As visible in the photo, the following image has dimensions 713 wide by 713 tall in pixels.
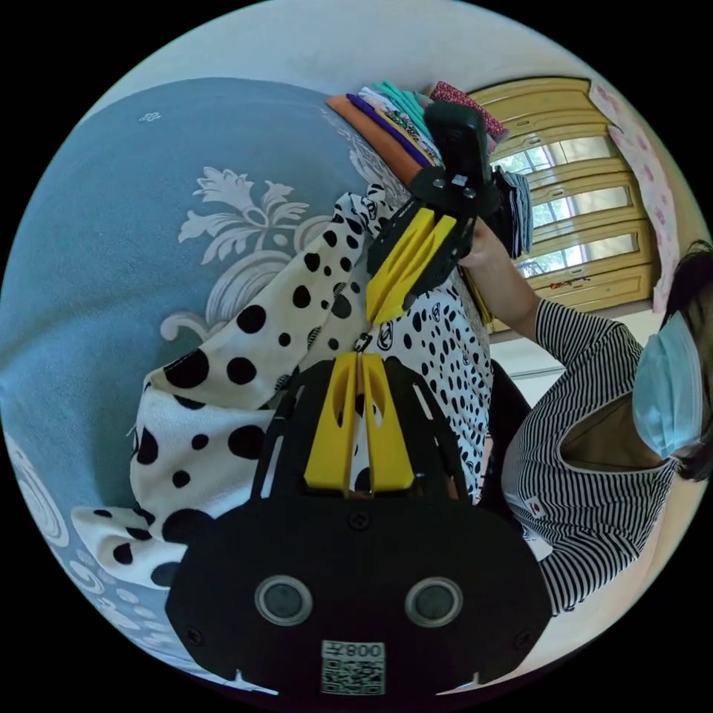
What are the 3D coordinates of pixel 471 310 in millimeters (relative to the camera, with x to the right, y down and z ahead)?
(381, -181, 639)

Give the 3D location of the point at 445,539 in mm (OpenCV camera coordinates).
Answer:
(23, 47, 41)

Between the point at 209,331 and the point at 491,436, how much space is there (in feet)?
3.153

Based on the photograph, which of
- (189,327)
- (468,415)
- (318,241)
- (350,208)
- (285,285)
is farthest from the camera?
(468,415)

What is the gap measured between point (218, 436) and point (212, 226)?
165 millimetres

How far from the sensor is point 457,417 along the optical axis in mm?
397

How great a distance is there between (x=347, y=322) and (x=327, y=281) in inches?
1.94

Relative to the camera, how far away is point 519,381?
2.062 m

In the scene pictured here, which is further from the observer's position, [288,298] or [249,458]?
[288,298]

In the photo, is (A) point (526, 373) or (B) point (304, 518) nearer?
(B) point (304, 518)

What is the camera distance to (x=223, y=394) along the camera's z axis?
0.393 feet

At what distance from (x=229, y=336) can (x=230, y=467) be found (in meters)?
0.088

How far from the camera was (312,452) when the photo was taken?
0.229ft

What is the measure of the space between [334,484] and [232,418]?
9.0cm

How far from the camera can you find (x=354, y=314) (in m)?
0.236

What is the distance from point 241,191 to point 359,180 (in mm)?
257

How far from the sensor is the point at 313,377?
0.101 meters

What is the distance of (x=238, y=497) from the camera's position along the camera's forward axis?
0.320 feet

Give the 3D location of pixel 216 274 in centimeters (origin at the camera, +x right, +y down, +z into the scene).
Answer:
(-11.0, -6.8, 12.9)

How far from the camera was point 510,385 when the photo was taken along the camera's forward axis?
28.03 inches

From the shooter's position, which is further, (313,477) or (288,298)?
(288,298)

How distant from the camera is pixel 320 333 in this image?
0.644 feet

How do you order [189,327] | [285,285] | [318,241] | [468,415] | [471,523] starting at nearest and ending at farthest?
[471,523] < [189,327] < [285,285] < [318,241] < [468,415]
